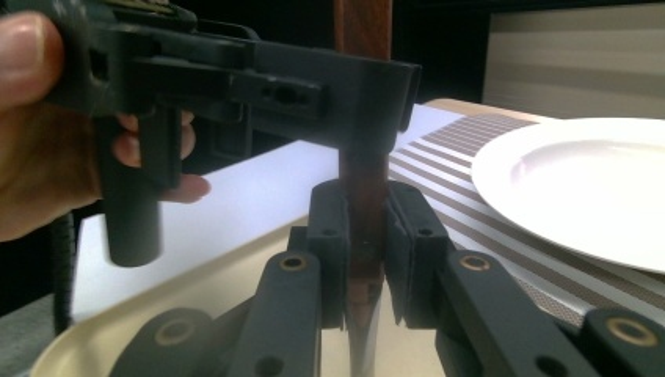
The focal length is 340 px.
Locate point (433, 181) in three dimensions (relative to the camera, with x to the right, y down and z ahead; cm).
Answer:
(10.3, -0.7, 34.5)

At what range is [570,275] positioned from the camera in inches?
8.60

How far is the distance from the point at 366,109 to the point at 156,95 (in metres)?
0.053

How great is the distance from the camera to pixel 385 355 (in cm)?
19.3

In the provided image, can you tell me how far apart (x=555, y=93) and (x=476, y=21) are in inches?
17.81

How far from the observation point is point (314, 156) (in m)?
0.452

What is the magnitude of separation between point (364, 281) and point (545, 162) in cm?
29.5

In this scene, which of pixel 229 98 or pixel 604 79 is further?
pixel 604 79

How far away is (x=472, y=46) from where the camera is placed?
1183mm

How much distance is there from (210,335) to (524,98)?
5.319 feet

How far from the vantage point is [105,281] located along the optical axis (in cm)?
29.9

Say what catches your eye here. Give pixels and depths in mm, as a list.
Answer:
- plate (581, 189): 283 mm
- handle (364, 195): 86 mm

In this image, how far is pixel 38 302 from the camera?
50.38 inches

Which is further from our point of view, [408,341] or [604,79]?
[604,79]

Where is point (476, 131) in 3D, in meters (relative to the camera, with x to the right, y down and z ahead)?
(0.182, -0.072, 0.429)

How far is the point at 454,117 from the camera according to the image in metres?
0.483

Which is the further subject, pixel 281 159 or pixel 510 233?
pixel 281 159

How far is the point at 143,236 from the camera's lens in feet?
0.605
